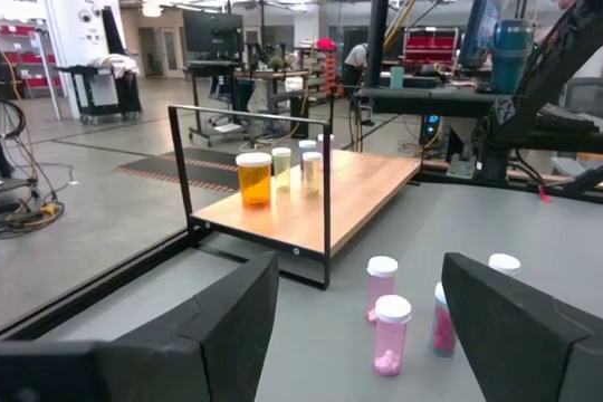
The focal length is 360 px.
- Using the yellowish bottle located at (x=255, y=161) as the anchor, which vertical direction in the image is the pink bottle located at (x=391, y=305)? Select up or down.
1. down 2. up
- 1. down
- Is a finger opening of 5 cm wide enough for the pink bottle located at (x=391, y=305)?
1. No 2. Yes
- 2. Yes
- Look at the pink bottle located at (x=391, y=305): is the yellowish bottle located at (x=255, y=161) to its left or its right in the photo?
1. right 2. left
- 2. left
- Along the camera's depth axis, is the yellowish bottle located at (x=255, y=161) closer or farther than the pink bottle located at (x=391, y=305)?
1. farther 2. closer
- 1. farther
